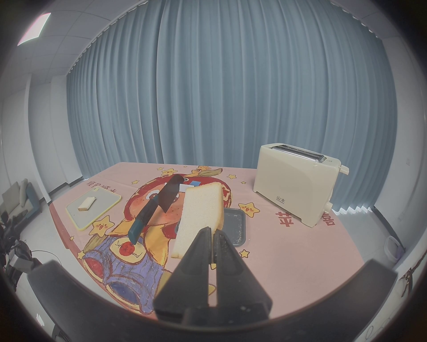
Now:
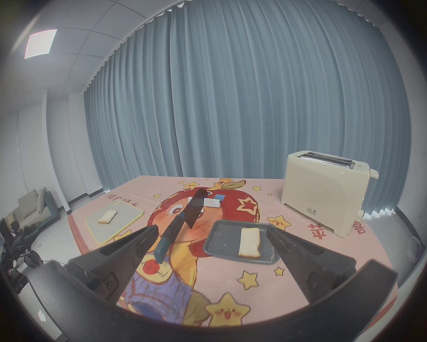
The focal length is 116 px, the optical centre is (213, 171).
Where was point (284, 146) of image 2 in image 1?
[264, 138]
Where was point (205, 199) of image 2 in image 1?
[181, 185]
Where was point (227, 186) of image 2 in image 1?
[204, 173]
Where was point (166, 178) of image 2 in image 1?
[145, 165]
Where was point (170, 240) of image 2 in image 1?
[144, 221]
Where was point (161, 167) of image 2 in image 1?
[142, 154]
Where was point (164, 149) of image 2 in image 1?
[145, 135]
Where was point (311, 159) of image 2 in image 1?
[283, 152]
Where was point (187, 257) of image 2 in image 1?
[160, 239]
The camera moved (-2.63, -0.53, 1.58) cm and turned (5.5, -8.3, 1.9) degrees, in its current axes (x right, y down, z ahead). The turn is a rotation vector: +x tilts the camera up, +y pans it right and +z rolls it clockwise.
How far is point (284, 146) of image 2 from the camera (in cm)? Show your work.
Match in image 1: (264, 138)
Lens distortion: too large to triangulate
Depth ≈ 85.9 cm
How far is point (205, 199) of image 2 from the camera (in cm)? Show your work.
Match in image 1: (181, 185)
Lens distortion: small
With the camera's turn undone = (181, 185) rotated by (-5.5, 8.3, -1.9) degrees = (199, 197)
Disparity in x = 199 − 205 = -6 px, too small to triangulate
Depth ≈ 37.8 cm
